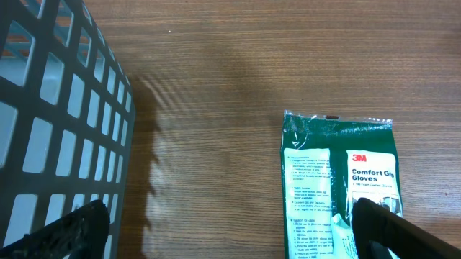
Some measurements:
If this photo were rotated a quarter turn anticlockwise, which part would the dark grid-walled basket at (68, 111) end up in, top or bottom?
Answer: bottom
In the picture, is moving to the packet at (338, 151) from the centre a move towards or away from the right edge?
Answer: towards
